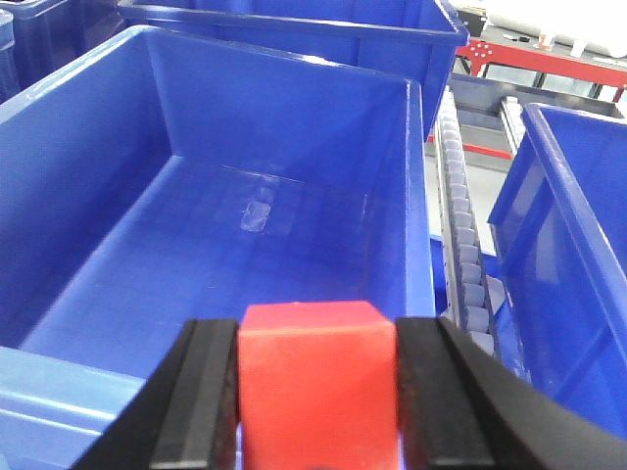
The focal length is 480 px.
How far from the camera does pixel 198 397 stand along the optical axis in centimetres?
8.3

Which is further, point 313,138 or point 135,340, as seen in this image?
point 313,138

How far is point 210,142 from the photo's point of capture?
2.179 ft

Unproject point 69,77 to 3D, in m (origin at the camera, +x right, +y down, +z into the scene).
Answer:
(-0.229, -0.133, 0.460)

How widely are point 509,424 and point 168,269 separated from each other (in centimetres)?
47.8

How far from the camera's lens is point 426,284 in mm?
305

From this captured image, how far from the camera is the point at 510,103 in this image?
107.9cm

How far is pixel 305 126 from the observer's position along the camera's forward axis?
24.71 inches

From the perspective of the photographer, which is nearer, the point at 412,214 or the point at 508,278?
the point at 412,214

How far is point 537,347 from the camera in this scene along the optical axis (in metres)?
0.459

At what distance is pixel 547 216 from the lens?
0.487 metres

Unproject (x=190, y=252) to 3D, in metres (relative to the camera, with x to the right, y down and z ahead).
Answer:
(-0.135, 0.037, 0.537)

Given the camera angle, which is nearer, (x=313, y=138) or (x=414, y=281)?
(x=414, y=281)

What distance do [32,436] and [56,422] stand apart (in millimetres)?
42

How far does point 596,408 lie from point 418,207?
187 mm

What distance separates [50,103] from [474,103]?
0.922 m

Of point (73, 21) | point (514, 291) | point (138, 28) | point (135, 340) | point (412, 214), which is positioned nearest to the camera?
point (412, 214)

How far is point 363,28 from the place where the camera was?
2.112 ft

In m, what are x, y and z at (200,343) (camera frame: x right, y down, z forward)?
(-0.023, 0.025, 0.098)

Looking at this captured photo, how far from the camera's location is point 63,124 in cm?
46.4

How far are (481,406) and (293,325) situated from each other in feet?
0.128

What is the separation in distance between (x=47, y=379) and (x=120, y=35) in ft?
1.456

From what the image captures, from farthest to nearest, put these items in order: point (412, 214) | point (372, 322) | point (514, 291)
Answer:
1. point (514, 291)
2. point (412, 214)
3. point (372, 322)
